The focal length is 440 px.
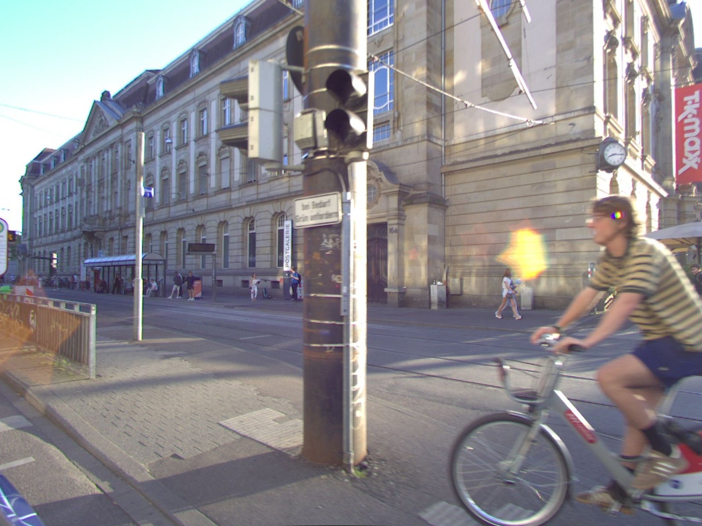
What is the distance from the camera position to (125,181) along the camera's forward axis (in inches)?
1763

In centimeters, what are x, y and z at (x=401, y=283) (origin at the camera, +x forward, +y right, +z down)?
(2011, 230, 94)

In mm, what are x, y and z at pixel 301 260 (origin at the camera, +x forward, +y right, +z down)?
(26193, -2993, -136)

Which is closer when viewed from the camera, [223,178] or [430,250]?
[430,250]

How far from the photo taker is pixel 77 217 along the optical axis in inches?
2161

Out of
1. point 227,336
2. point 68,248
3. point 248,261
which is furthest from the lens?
point 68,248

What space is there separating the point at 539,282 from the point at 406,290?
5546 millimetres

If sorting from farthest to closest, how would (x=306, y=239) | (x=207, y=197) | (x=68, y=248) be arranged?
(x=68, y=248)
(x=207, y=197)
(x=306, y=239)

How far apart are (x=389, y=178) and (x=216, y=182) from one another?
1767cm

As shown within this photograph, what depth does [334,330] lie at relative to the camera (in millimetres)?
13038

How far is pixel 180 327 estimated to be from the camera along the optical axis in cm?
1382

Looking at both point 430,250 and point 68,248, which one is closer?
point 430,250

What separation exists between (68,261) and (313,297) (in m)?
51.5

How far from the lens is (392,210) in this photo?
20.1 m

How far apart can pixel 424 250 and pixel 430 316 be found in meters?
4.23

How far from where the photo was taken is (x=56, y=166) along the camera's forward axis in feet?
220

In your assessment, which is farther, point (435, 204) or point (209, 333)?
point (435, 204)

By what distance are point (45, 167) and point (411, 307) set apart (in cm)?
7878

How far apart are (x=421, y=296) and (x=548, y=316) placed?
5.97 metres

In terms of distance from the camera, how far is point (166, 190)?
130 ft

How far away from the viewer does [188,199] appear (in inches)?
1422

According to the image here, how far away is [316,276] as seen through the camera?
81.9 feet

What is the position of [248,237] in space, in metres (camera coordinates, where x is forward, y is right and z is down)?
(30.89, -7.30, -1.76)
